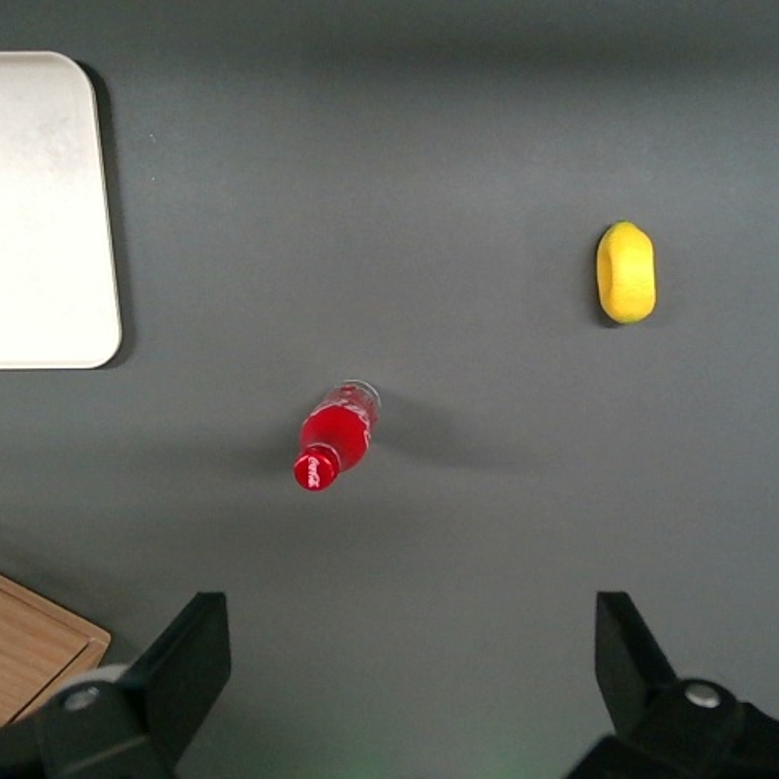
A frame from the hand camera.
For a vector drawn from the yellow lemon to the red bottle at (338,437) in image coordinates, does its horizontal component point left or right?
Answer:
left
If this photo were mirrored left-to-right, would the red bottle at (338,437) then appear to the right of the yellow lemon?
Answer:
yes
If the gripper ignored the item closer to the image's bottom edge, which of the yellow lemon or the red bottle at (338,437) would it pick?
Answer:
the yellow lemon
